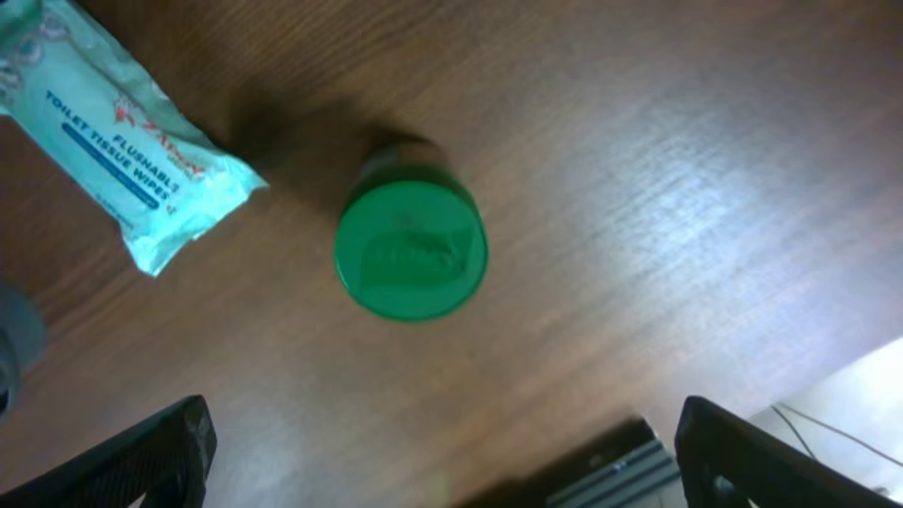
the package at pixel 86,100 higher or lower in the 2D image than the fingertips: Higher
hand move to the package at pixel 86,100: Left: 160 millimeters, up: 49 millimeters and forward: 137 millimeters
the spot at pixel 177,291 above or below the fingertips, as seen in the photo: Above
